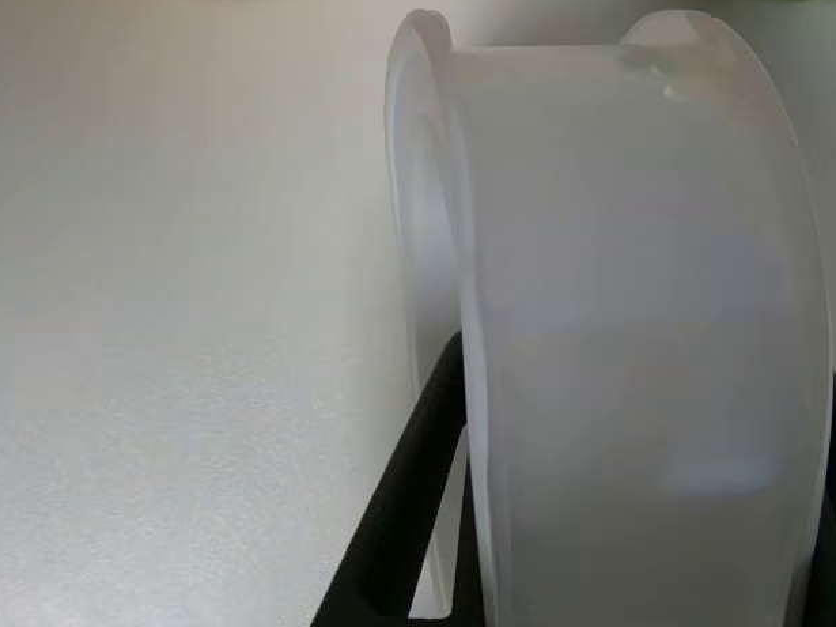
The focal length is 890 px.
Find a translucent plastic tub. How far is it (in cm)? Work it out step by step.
Pixel: (606, 225)
Edges: (468, 408), (828, 364)
Apparent size = √((828 - 468)² + (408 - 364)²) = 363 px
True size ≈ 3.4 cm
Depth = focal length × true size / apparent size = 890 × 3.4 / 363 = 8.3 cm
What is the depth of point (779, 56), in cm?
21.1
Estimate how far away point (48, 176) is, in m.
0.178
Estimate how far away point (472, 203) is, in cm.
8.2
